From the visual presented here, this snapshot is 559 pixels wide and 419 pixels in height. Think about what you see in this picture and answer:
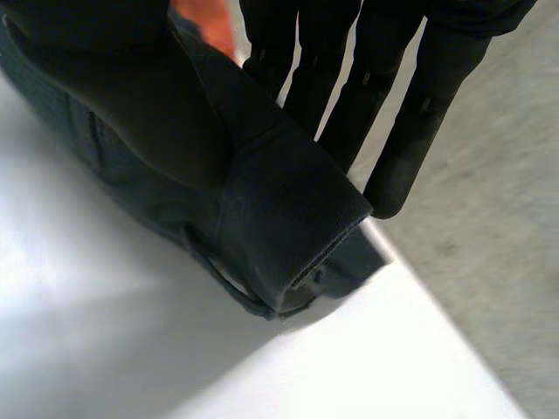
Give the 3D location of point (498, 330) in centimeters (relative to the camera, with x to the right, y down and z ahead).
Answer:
(35.2, 19.7, 54.1)

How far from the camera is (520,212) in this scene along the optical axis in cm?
51.6

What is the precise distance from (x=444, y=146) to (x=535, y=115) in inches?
5.09

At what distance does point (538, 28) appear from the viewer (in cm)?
49.5

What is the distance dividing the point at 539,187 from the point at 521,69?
0.178 meters

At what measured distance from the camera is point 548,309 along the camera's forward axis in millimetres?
500

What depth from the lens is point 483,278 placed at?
55.0 centimetres

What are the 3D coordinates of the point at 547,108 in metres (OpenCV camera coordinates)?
(0.392, -0.142, 0.493)

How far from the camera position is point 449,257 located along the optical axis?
22.86 inches

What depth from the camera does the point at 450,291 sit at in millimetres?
583

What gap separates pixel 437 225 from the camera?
59.2cm

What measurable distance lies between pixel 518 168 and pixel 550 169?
0.039 meters

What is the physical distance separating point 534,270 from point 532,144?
187 millimetres

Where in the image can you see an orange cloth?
(205, 22)

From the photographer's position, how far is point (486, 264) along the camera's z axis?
54.7cm
